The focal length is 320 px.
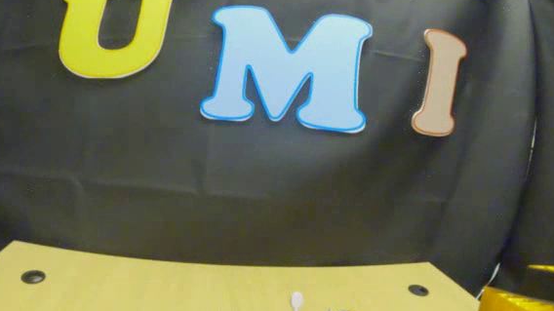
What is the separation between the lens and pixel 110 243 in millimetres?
661

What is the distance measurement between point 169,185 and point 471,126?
0.797m

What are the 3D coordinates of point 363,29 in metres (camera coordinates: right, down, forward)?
(0.220, -0.365, 0.712)

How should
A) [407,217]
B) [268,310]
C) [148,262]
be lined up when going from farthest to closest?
[407,217] > [148,262] > [268,310]

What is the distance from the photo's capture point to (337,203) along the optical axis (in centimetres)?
77.1

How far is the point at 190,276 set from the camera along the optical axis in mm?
612

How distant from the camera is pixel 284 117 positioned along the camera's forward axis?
713mm

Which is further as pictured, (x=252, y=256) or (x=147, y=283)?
(x=252, y=256)

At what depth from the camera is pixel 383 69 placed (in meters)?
0.733

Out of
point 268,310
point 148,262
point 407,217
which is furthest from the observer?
point 407,217

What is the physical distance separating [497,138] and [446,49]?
1.013ft

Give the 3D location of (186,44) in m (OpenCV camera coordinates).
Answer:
(-0.197, -0.292, 0.648)

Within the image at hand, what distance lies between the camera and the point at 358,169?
2.515 ft

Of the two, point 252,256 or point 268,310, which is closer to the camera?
point 268,310

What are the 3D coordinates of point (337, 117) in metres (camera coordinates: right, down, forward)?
(0.145, -0.105, 0.730)

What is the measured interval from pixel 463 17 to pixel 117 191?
1124 mm

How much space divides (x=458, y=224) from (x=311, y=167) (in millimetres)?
456

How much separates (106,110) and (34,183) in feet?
0.946

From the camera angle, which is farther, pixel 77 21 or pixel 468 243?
pixel 468 243

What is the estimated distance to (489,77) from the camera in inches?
27.92

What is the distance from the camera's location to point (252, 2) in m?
0.653

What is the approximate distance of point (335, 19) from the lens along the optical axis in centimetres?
69.4

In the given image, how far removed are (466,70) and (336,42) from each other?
0.391 m
